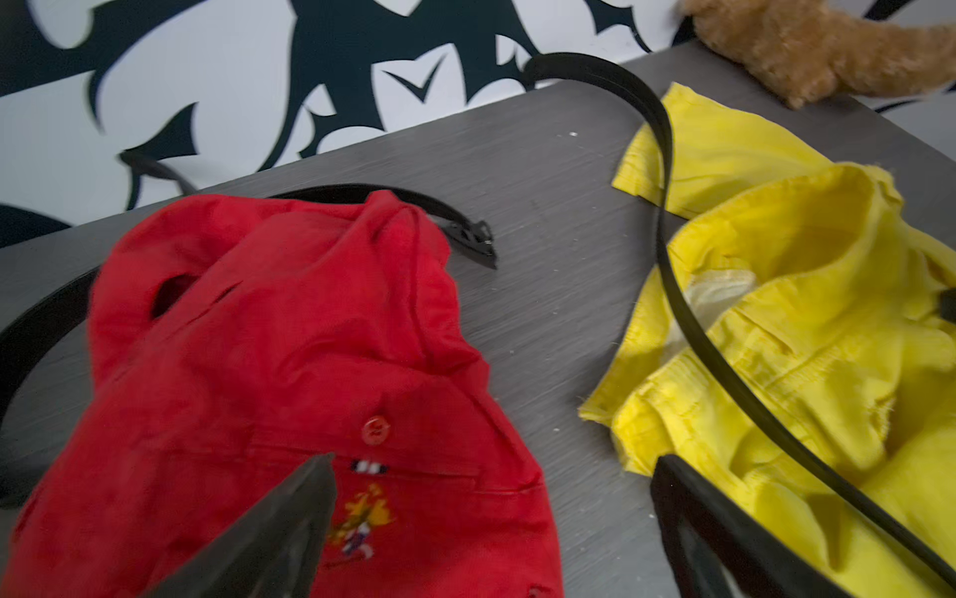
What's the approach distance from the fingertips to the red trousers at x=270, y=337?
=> 7.8 cm.
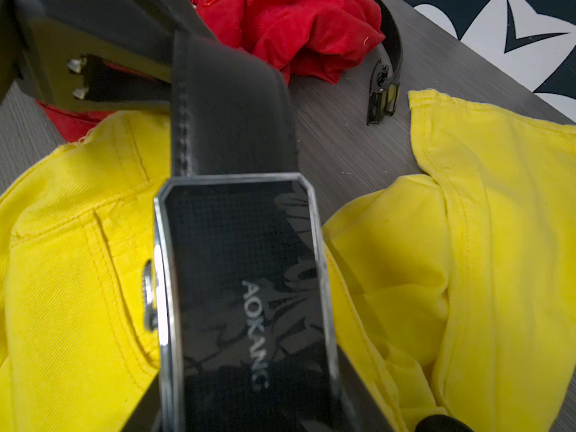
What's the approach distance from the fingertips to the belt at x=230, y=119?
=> 1.7 cm.
